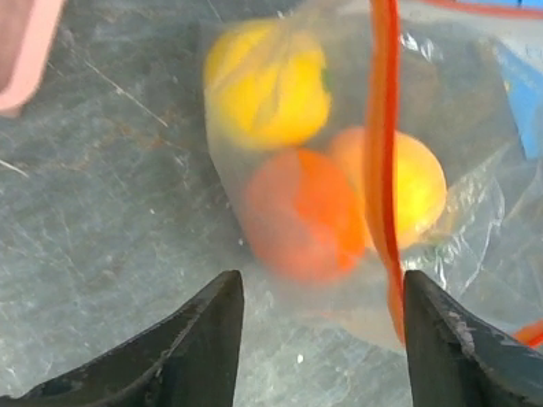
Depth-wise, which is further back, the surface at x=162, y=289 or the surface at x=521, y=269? surface at x=521, y=269
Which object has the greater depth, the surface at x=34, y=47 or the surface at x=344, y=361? surface at x=344, y=361
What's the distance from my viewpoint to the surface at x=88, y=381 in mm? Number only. 79
